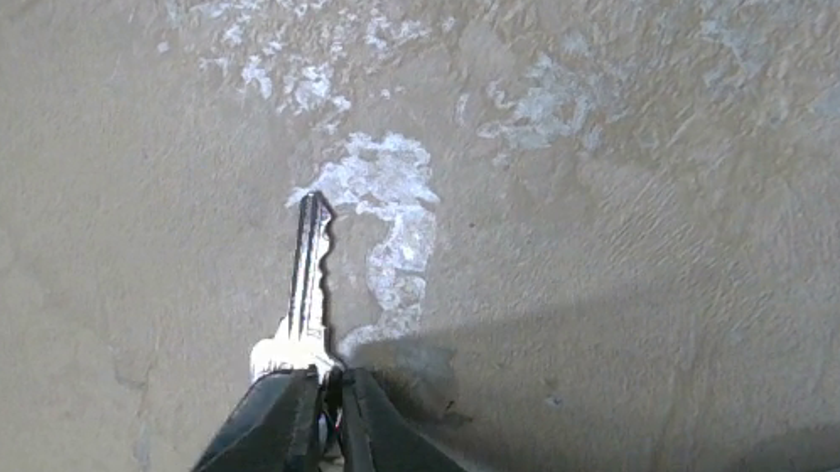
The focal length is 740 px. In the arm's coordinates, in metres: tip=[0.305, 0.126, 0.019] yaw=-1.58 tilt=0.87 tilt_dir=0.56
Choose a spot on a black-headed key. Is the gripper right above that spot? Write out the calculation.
Black-headed key: pixel (306, 273)
Spot straight below the gripper: (350, 367)
Error right in the picture ≈ -0.011 m
Error up in the picture ≈ 0.019 m
Picture right, in the arm's axes = (cos(yaw), sin(yaw)) = (cos(-1.58), sin(-1.58)) = (-0.009, -1.000)
Picture up, in the arm's axes = (-sin(yaw), cos(yaw)) = (1.000, -0.009)
Move = error right · picture right + error up · picture up = -0.011 · (-0.009, -1.000) + 0.019 · (1.000, -0.009) = (0.019, 0.011) m
New position = tip + move = (0.305, 0.126) + (0.019, 0.011) = (0.324, 0.137) m
Distance to move = √(0.019² + 0.011²) = 0.022 m
Lined up (within 0.02 m)? 0.022 ≥ 0.02, so no
